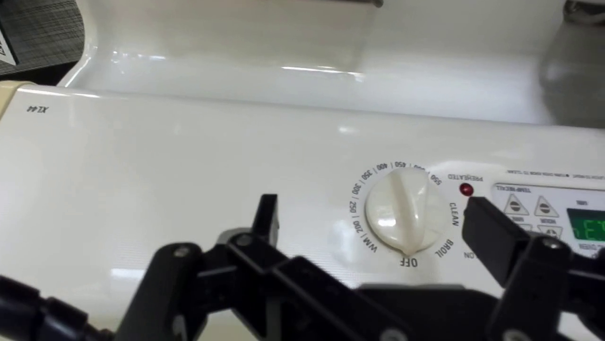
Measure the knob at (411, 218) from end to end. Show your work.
Physical span ≈ 5.1 cm
Opposite edges: (383, 178), (430, 244)
Span in pixels = √((430 - 383)² + (244 - 178)²) = 81 px
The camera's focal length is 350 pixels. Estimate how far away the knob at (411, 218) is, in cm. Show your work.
Depth = focal length · physical span / span in pixels = 350 · 5.1 / 81 = 22.0 cm
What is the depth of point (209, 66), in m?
0.384
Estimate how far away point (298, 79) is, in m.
0.388
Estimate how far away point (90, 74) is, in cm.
34.8
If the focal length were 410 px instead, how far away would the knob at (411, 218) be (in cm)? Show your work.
Depth = focal length · physical span / span in pixels = 410 · 5.1 / 81 = 25.8 cm
